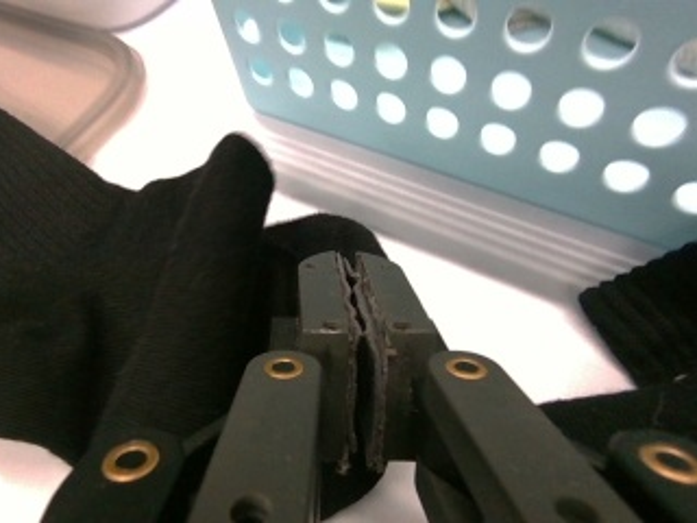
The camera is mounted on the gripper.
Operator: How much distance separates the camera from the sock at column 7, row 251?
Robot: 122 millimeters
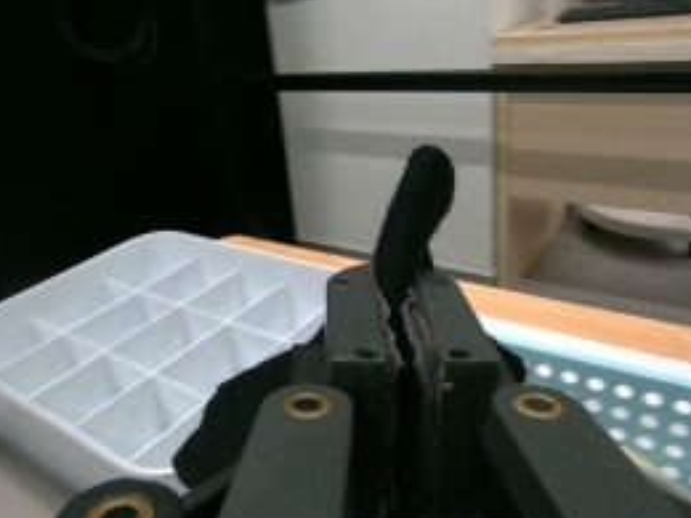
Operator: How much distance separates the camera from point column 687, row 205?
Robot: 1374 millimeters
